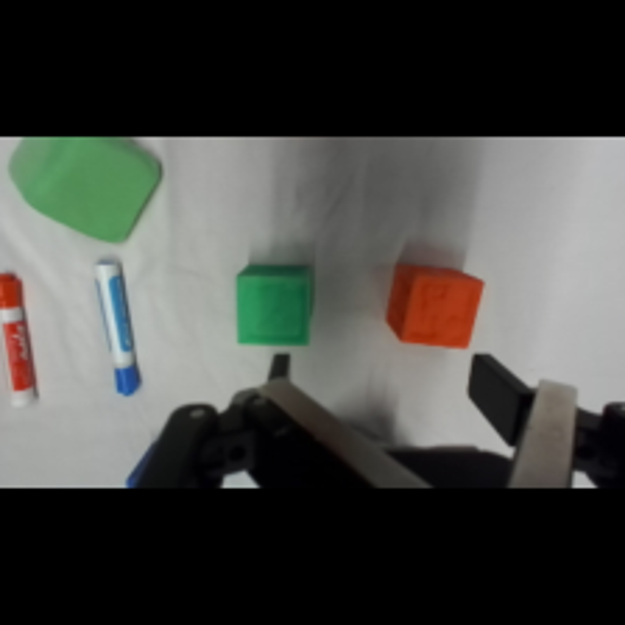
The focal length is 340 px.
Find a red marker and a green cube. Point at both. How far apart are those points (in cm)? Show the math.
Red marker: pixel (12, 299), depth ~ 28.8 cm
Green cube: pixel (274, 302), depth ~ 25.1 cm
Offset across the image ~ 22.8 cm
Depth offset = 28.8 - 25.1 = 3.7 cm
Straight-line distance = sqrt(offset across the image**2 + depth offset**2) = sqrt(22.8**2 + 3.7**2) = 23.1 cm
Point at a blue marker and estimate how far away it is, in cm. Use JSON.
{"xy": [110, 277], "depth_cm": 27.9}
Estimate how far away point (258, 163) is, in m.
0.271
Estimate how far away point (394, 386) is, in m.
0.325
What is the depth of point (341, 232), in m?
0.286
